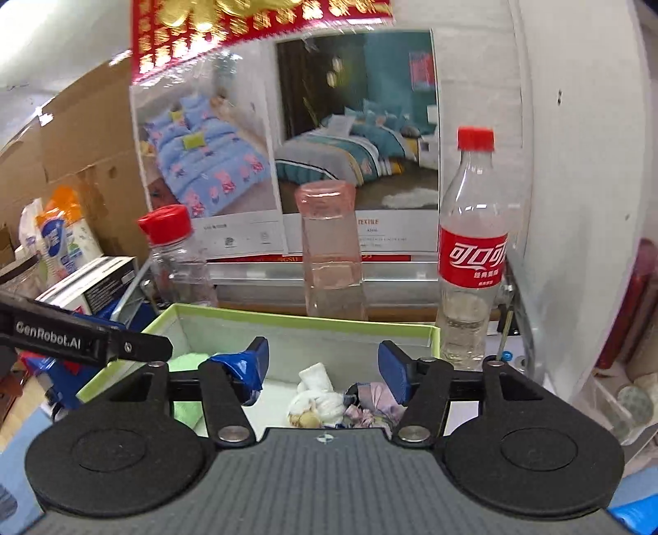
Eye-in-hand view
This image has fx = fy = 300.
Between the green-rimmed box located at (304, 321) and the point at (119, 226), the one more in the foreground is the green-rimmed box located at (304, 321).
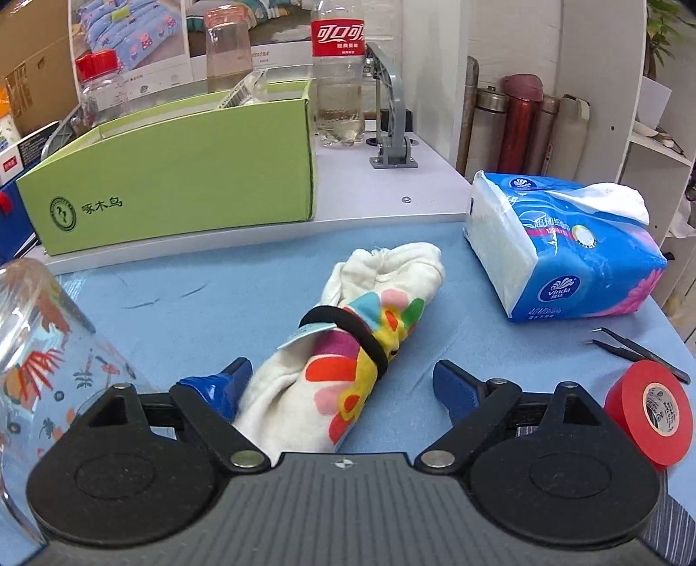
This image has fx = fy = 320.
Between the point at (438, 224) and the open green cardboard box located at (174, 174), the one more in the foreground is the open green cardboard box located at (174, 174).
